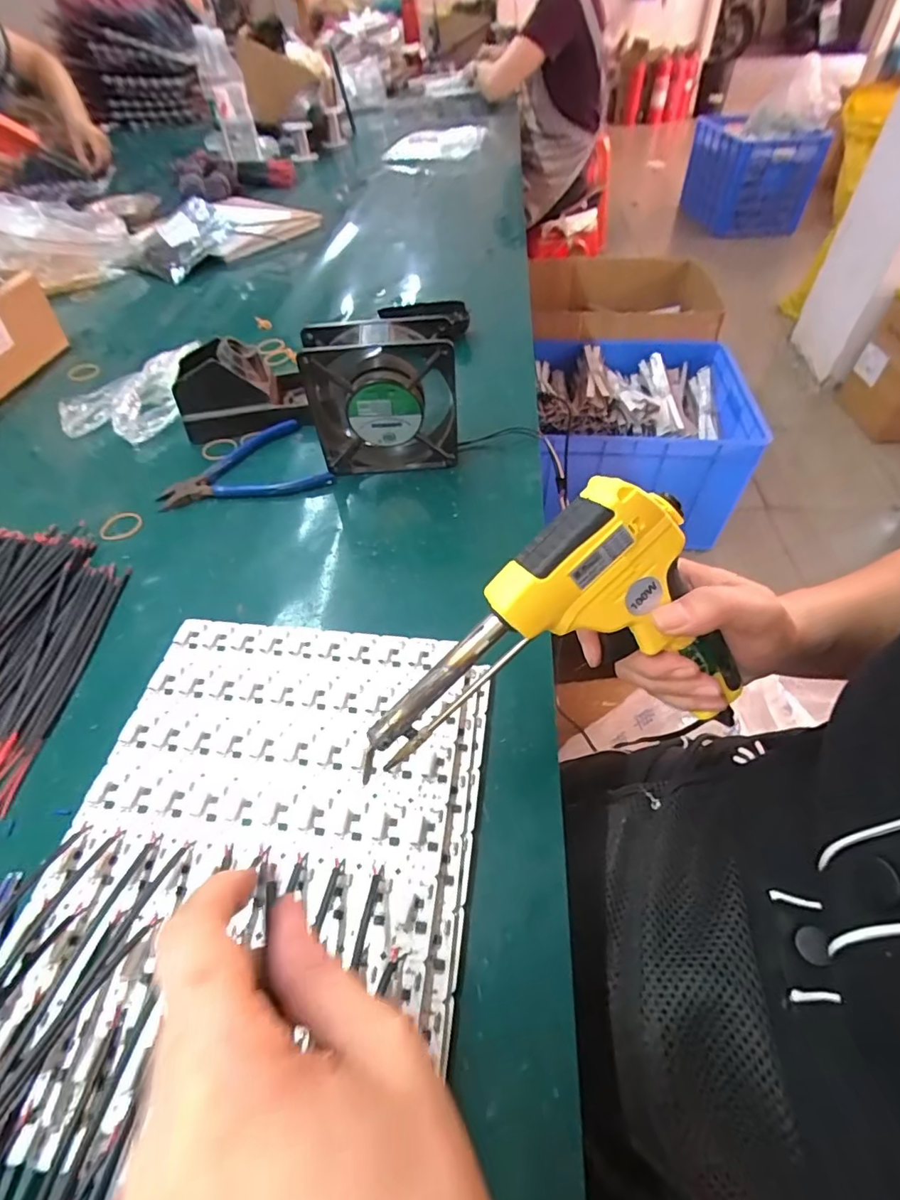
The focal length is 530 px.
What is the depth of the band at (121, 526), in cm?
45.0
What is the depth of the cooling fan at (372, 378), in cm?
44.2
